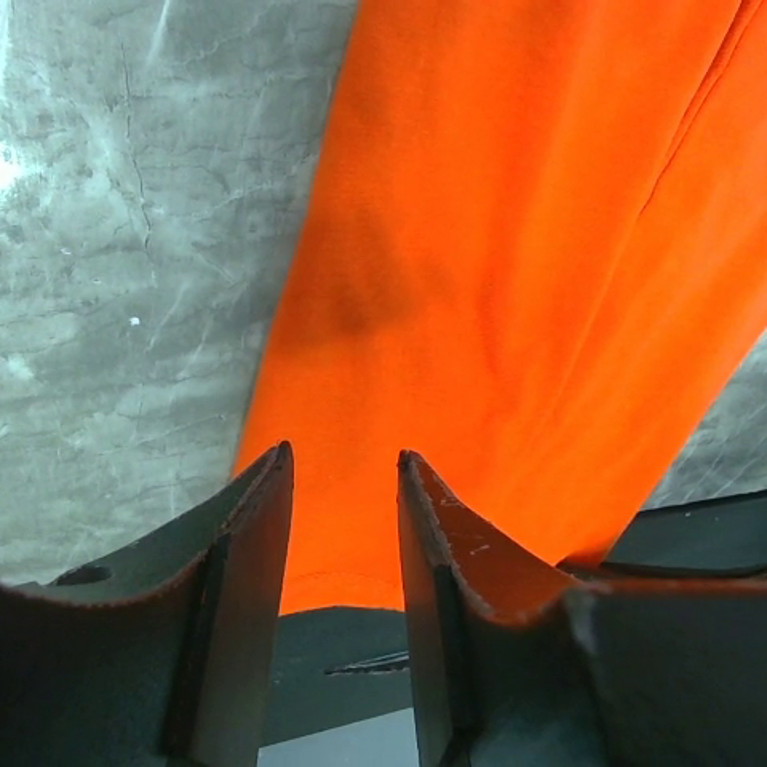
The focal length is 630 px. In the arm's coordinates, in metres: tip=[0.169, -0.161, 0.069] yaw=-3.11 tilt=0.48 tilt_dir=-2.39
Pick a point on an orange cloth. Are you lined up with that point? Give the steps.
Orange cloth: at (574, 198)
Where the gripper would land: (283, 348)
Error right in the image ≈ 0.093 m
Error up in the image ≈ 0.040 m
Image right, in the arm's axes = (cos(yaw), sin(yaw)) = (cos(-3.11), sin(-3.11)) = (-1.000, -0.032)
Image up, in the arm's axes = (-sin(yaw), cos(yaw)) = (0.032, -1.000)
Move = error right × image right + error up × image up = 0.093 × (-1.000, -0.032) + 0.040 × (0.032, -1.000) = (-0.092, -0.043) m
Goal = tip + move = (0.169, -0.161) + (-0.092, -0.043) = (0.077, -0.204) m
Distance to move = √((-0.092)² + (-0.043)²) = 0.102 m
Lined up (within 0.02 m)? 0.102 ≥ 0.02, so no
